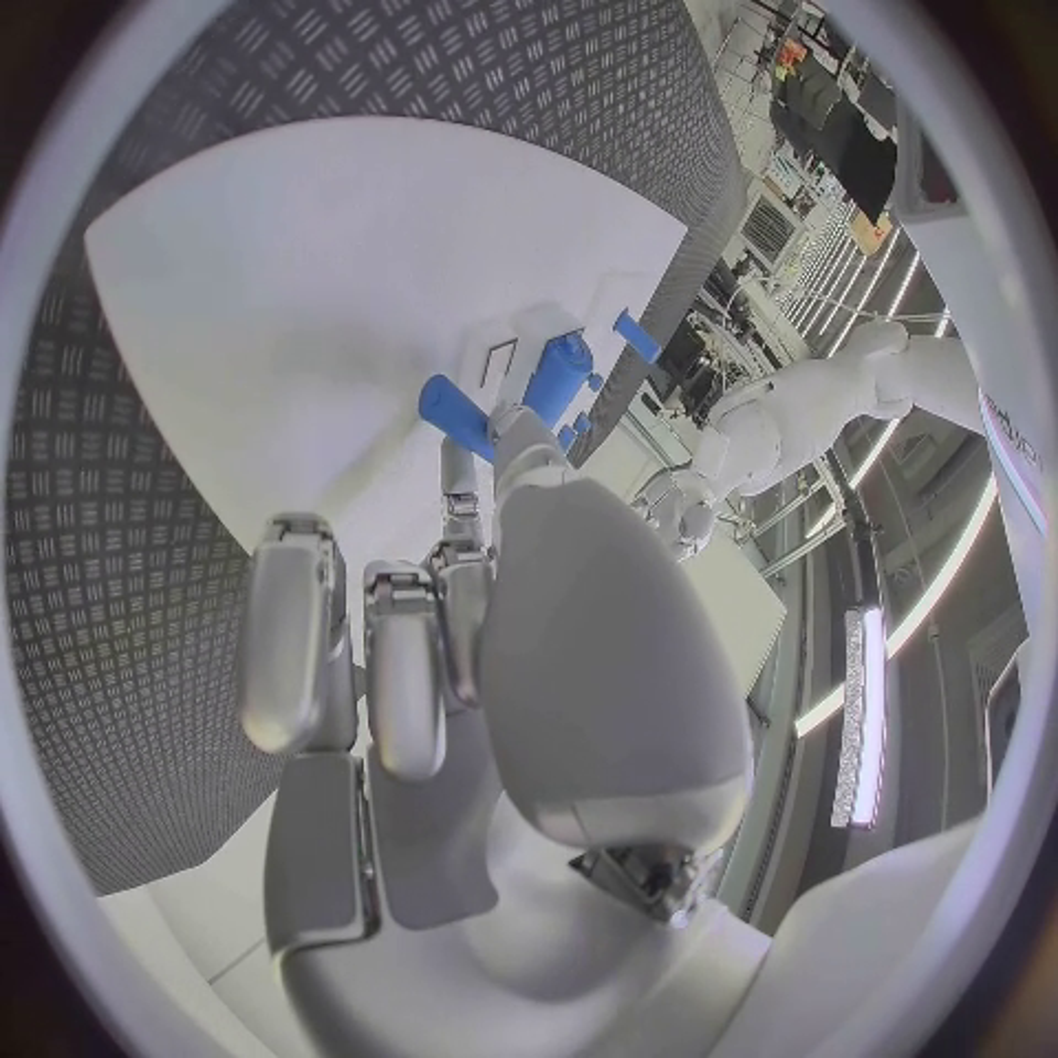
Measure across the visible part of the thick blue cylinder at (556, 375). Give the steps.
Physical size: about 2.5 cm
Opposite edges: (538, 364), (579, 391)
Apparent size = sqrt((579 - 538)^2 + (391 - 364)^2) = 49 px
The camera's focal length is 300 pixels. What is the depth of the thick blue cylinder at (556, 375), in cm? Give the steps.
Distance = focal length * physical size / apparent size = 300 * 2.5 / 49 = 15.3 cm
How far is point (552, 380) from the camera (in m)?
0.149
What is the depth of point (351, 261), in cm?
6.1
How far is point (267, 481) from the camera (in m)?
0.081
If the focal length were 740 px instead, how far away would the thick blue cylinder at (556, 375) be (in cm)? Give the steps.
Distance = focal length * physical size / apparent size = 740 * 2.5 / 49 = 37.8 cm
